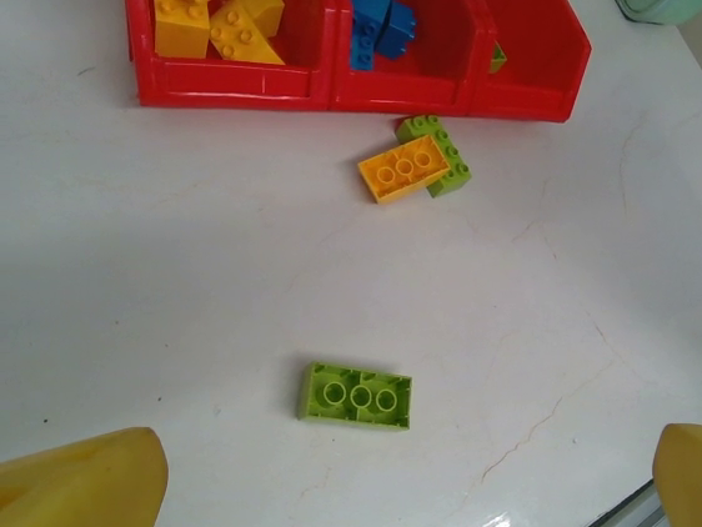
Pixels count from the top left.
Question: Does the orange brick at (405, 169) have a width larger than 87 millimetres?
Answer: No.

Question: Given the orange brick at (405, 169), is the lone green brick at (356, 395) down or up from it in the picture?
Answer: Down.

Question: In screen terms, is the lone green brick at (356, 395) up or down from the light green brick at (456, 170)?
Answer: Down.

